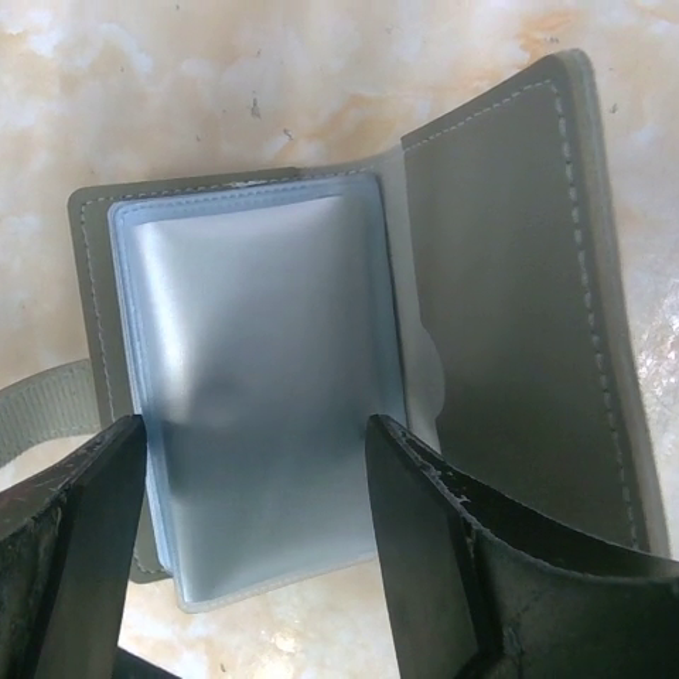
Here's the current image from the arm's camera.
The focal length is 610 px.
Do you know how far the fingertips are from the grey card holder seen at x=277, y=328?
1.0in.
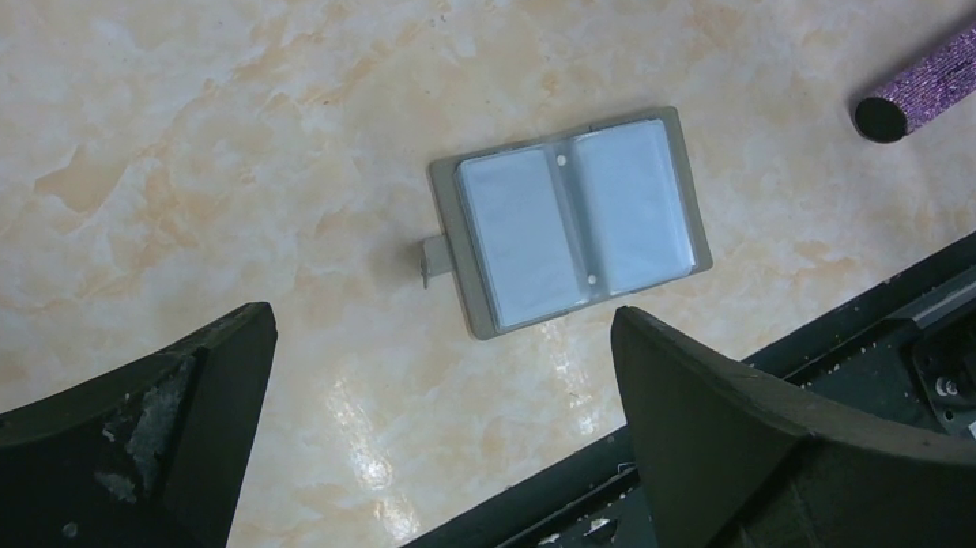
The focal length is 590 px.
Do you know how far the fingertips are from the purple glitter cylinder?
17.5in.
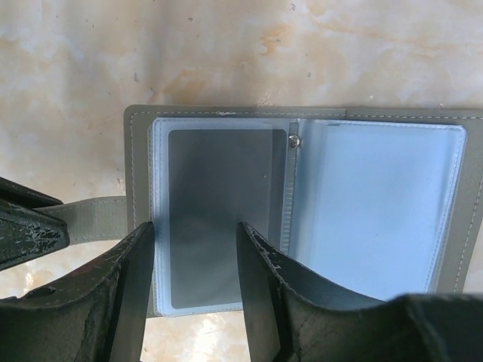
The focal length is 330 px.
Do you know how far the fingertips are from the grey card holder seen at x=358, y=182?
3.0in.
